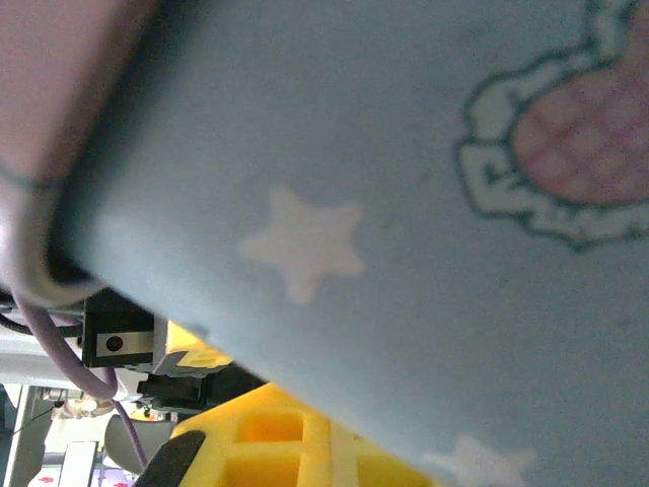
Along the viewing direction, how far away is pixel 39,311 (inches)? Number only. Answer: 5.8
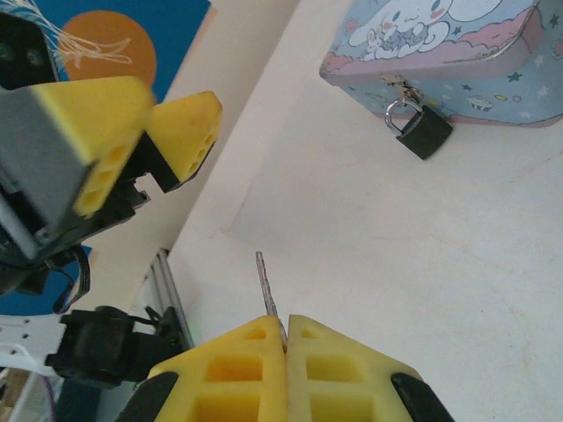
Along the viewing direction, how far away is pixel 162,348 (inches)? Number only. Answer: 18.3
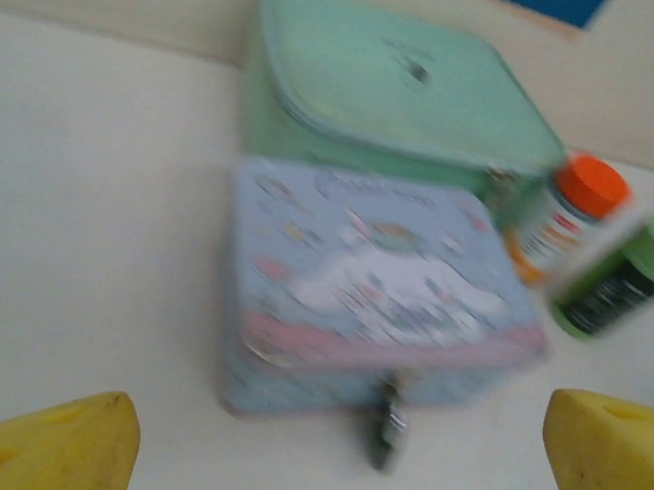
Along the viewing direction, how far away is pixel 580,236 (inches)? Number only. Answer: 13.8
